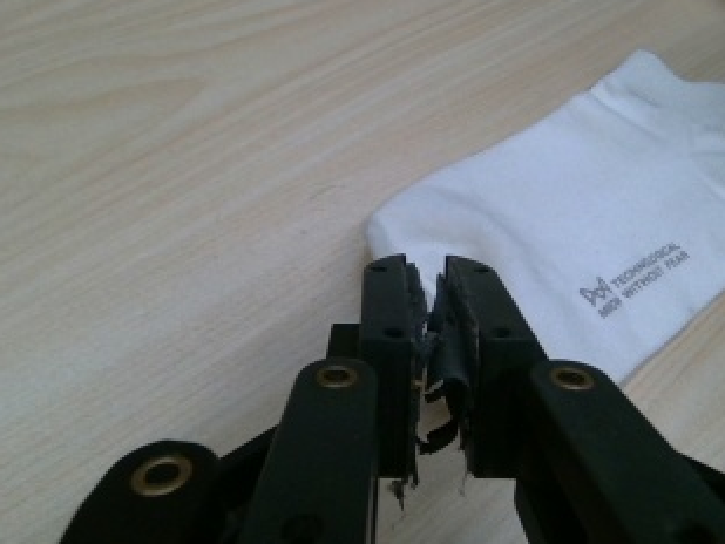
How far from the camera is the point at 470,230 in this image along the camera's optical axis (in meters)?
0.149

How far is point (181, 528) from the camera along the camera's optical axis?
51mm

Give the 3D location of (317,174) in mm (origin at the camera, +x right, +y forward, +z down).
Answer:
(-14, 164, -31)

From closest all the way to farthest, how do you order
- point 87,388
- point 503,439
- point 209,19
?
point 503,439, point 87,388, point 209,19

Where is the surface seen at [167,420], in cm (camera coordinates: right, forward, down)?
(-4.7, 12.5, 3.6)

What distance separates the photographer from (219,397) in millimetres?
129

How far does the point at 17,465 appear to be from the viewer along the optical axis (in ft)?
0.386

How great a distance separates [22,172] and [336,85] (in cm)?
10.3

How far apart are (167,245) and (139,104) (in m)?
0.055

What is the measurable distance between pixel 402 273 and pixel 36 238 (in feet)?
0.360

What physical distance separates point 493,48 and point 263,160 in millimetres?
107

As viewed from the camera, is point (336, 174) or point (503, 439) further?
point (336, 174)

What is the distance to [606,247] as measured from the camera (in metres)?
0.161

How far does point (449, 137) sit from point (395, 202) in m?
0.040

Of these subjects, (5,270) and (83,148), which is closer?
(5,270)

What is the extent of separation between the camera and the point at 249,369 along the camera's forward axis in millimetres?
133

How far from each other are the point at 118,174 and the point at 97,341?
53 millimetres

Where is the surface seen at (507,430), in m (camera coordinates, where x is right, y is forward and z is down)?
(0.021, 0.074, 0.023)

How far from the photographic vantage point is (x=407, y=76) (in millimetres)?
189

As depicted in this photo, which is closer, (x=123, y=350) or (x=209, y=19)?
(x=123, y=350)

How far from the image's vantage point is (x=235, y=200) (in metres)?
0.156

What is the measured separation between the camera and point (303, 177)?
0.533 feet

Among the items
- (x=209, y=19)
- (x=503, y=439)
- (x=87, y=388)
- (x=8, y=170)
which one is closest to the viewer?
(x=503, y=439)
